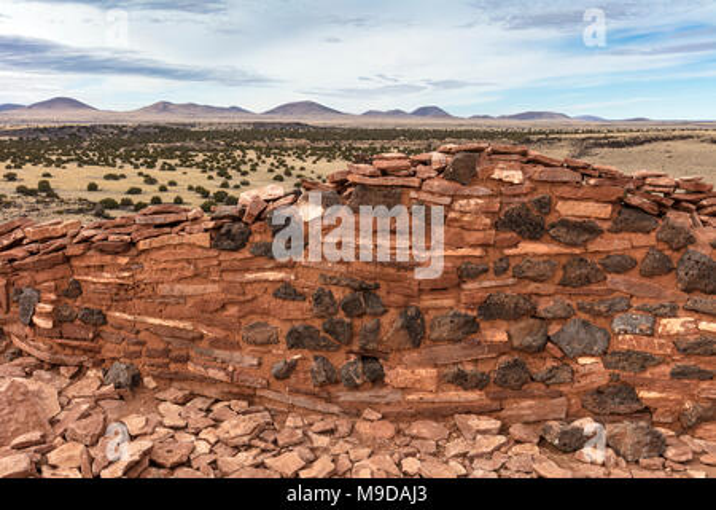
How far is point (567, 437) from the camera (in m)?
4.484
